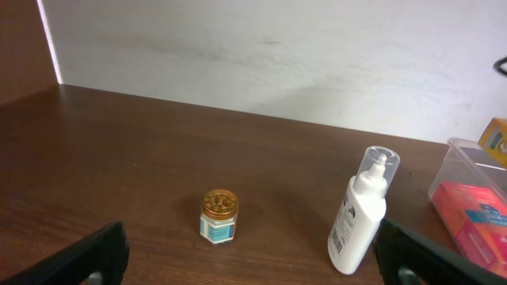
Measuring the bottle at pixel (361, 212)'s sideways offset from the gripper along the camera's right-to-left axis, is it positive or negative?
negative
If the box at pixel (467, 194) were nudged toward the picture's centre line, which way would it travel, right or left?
left
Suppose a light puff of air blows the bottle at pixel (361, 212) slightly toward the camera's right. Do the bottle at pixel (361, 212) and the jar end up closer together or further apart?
further apart
